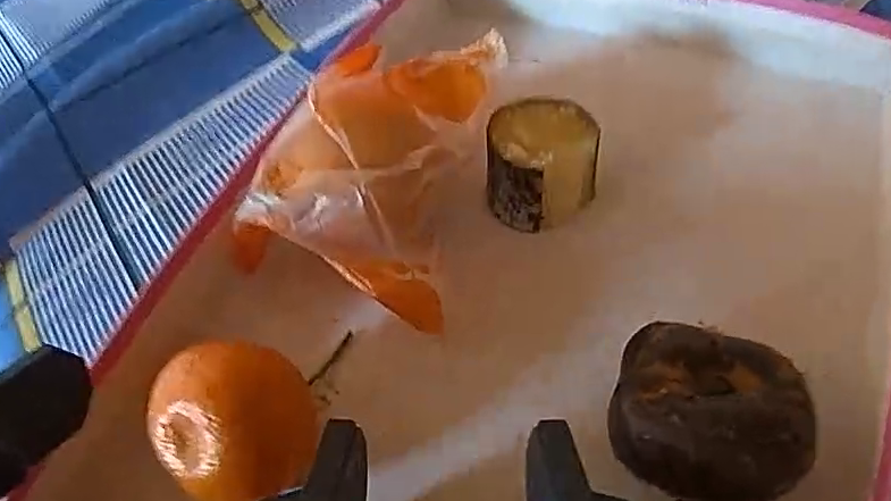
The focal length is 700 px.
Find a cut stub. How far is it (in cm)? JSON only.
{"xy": [545, 140], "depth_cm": 19.4}
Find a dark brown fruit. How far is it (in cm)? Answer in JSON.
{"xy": [708, 411], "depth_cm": 13.1}
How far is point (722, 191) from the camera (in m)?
0.20
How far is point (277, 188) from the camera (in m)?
0.17
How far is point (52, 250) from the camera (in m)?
0.25
